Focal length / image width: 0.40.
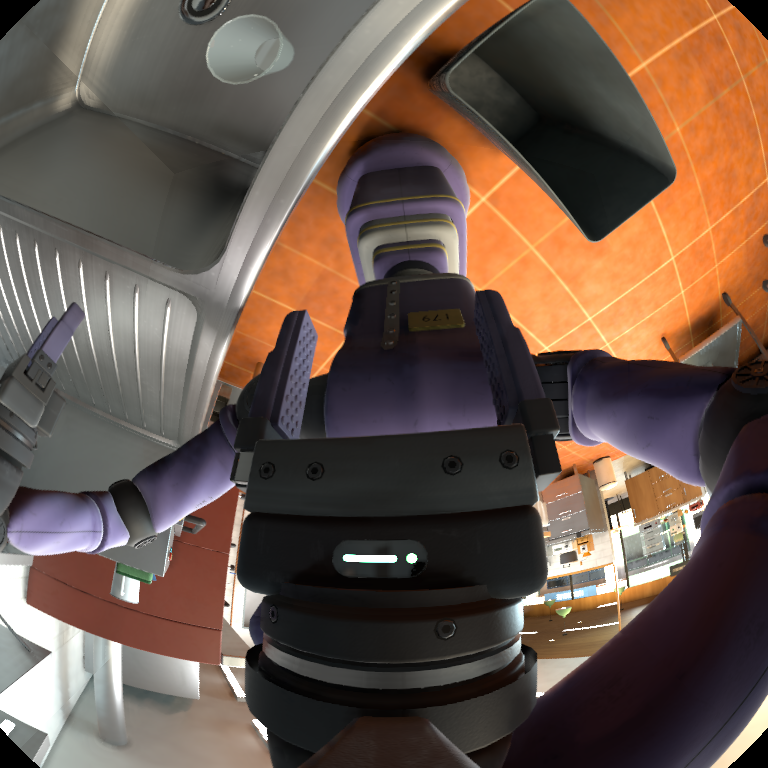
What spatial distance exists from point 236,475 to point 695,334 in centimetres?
262.2

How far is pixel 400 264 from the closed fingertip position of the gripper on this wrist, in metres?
0.446

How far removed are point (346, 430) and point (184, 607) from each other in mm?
1320

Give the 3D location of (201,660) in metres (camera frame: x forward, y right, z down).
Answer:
(0.755, -0.753, 1.141)

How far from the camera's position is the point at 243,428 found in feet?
0.292

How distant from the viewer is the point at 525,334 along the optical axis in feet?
5.006

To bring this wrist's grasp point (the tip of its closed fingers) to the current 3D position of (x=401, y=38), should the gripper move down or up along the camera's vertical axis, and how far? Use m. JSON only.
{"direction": "up", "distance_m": 0.174}

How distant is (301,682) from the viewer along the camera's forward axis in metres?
0.035

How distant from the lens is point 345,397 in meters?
0.273

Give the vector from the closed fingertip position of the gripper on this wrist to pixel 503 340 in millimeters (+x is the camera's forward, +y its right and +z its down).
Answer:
(-30, 36, 15)

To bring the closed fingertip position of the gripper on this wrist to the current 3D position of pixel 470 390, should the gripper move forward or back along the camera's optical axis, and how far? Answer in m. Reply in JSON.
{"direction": "forward", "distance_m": 0.130}

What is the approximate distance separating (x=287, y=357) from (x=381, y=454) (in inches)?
2.29

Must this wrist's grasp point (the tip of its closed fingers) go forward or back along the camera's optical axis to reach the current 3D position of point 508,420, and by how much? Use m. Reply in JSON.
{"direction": "back", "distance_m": 0.038}

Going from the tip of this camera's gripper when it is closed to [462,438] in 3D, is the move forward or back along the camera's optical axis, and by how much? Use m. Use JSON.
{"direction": "back", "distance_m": 0.058}

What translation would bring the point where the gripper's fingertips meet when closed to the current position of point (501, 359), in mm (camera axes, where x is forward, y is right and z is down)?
(-33, 34, 22)

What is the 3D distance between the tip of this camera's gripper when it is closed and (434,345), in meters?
0.177

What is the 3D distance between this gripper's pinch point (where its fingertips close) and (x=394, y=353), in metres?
0.171

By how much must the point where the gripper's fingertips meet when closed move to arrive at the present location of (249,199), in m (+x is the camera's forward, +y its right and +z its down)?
(0.065, -0.105, -0.110)

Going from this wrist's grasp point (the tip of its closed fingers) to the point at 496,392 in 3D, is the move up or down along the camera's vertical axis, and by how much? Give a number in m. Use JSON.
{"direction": "down", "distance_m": 0.032}

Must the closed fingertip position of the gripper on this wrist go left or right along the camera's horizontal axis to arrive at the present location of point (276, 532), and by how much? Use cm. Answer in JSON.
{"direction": "left", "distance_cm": 2.7}
